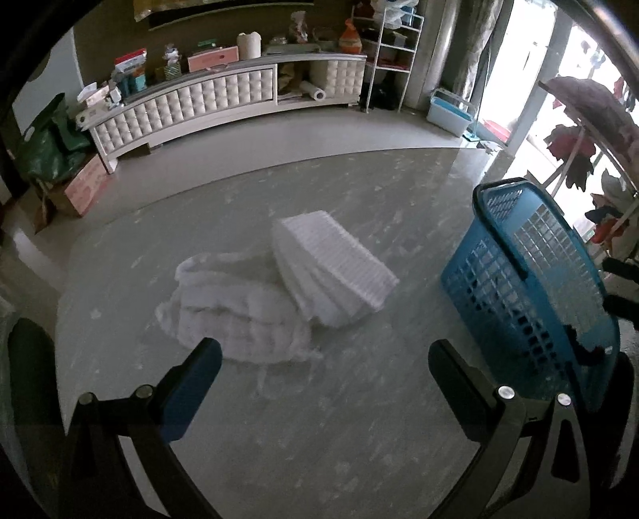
Q: Compute the norm of the vector from the crumpled white quilt at 236,311 to the surface at 265,182.
1) 0.058m
2) 0.110m
3) 0.208m
A: 3
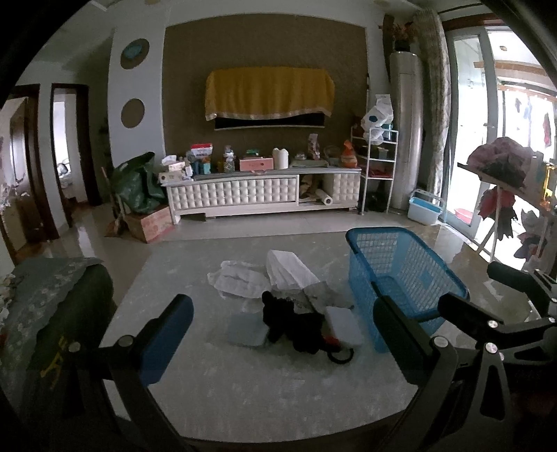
Q: Compute the norm of the vector from the empty blue plastic basket at 400,278 to the black plush toy at 292,321.
1) 0.281m
2) 0.423m
A: 1
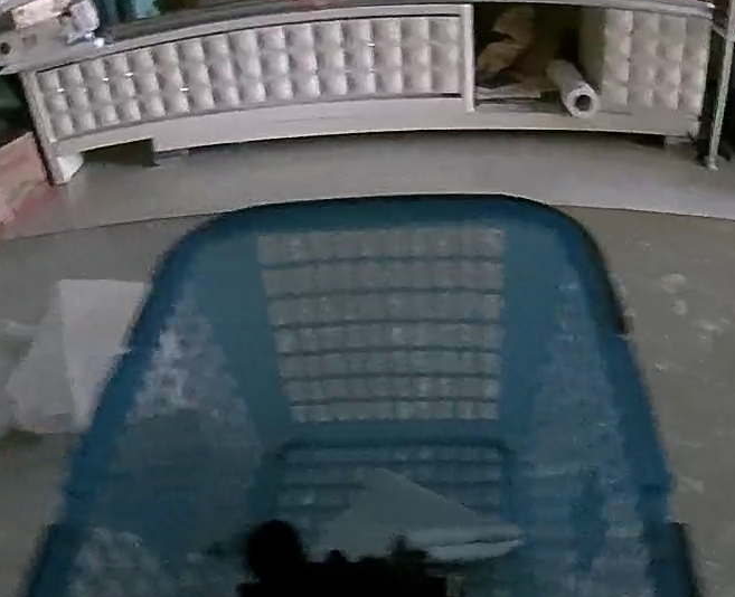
Q: Compute the norm of the vector from the white low cabinet at 332,62 to the white folded cloth at 422,519.
1) 1.433m
2) 2.390m
3) 0.515m
4) 0.859m
A: 1
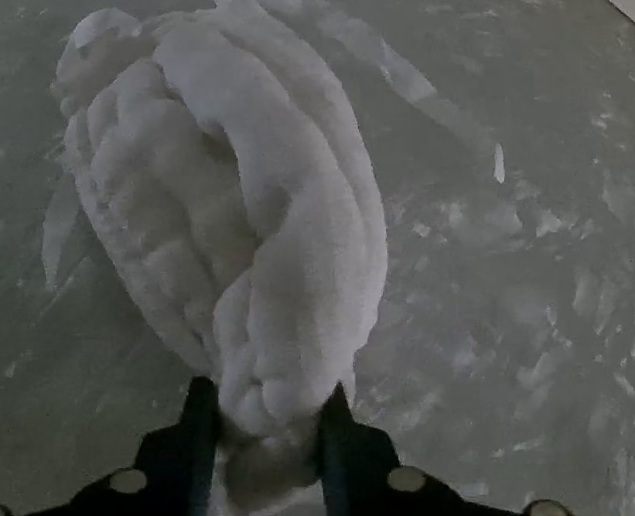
Q: Compute the norm of the vector from the surface at 8,116 to the towel at 231,192.
1) 0.075m
2) 0.032m
3) 0.115m
4) 0.049m
A: 1
